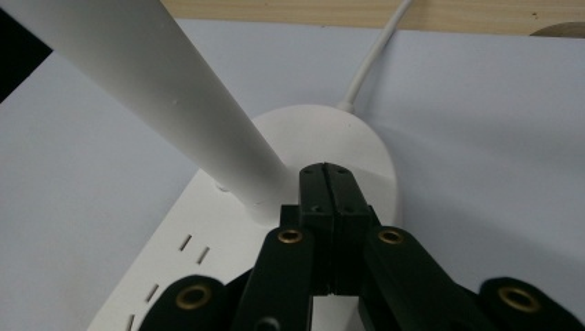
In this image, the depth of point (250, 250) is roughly 12 centimetres.
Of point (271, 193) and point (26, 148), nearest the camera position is point (271, 193).
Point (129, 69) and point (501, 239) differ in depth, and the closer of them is point (129, 69).
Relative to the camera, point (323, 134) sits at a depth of 14 centimetres.
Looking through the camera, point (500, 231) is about 12 centimetres away.
